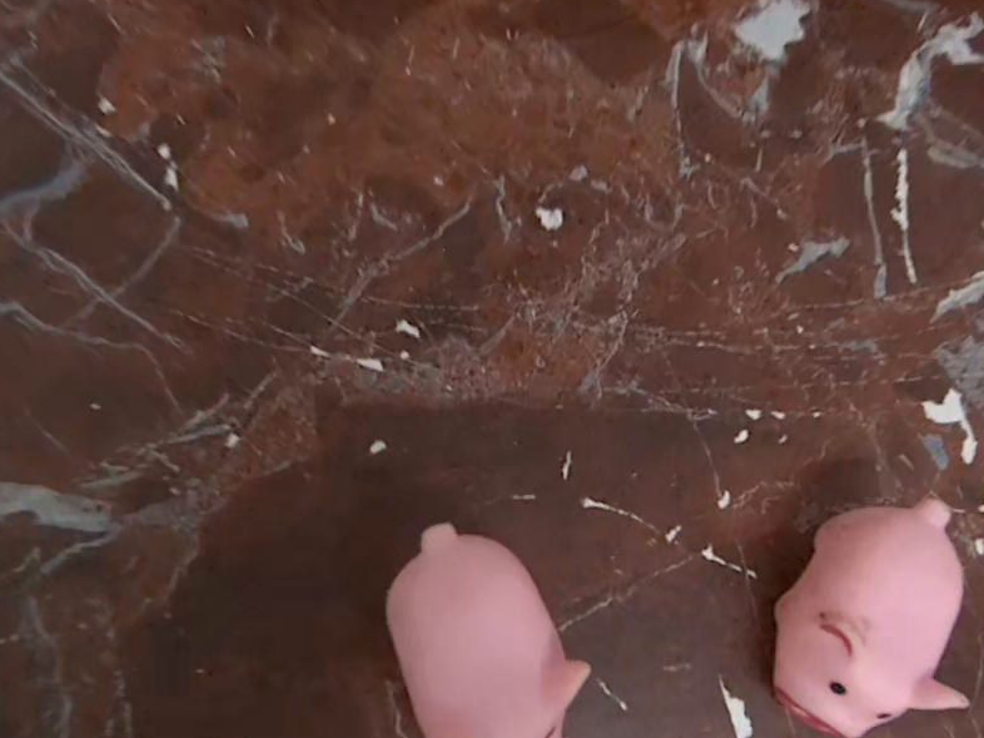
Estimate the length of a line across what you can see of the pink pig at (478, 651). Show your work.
Real size ≈ 3.0 cm
Edges: (408, 697), (546, 609)
Apparent size = √((546 - 408)² + (697 - 609)²) = 164 px
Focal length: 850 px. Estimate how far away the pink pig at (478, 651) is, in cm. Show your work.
Depth = focal length × real size / apparent size = 850 × 3.0 / 164 = 15.5 cm
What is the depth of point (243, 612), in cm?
17.5
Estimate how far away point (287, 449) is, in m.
0.181
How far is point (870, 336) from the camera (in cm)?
20.7
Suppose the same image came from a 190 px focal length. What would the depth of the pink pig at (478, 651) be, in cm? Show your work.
Depth = focal length × real size / apparent size = 190 × 3.0 / 164 = 3.5 cm
